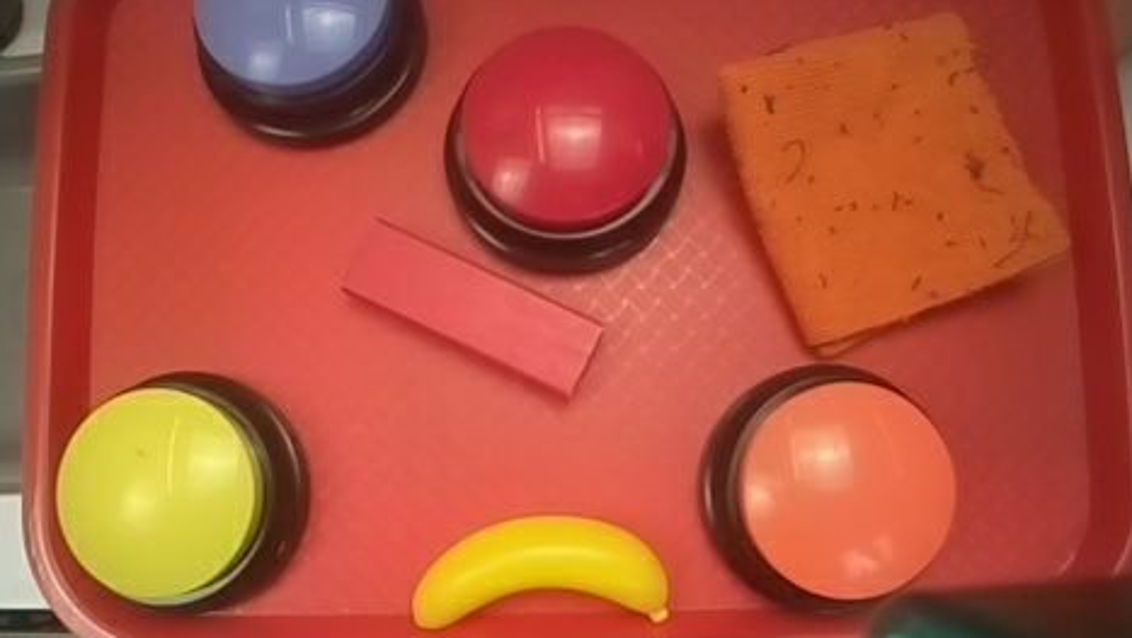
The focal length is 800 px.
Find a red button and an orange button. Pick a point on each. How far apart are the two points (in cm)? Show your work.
Red button: at (563, 139), depth ≈ 27.0 cm
Orange button: at (839, 488), depth ≈ 26.4 cm
Offset across the image ≈ 14.9 cm
Depth offset = 27.0 - 26.4 = 0.6 cm
Straight-line distance = √(offset across the image² + depth offset²) = √(14.9² + 0.6²) = 14.9 cm
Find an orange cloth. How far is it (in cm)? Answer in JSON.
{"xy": [893, 171], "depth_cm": 28.6}
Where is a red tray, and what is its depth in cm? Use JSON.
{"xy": [95, 137], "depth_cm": 30.3}
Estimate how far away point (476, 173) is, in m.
0.281
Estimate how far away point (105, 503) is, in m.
0.257
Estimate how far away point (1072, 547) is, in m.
0.298
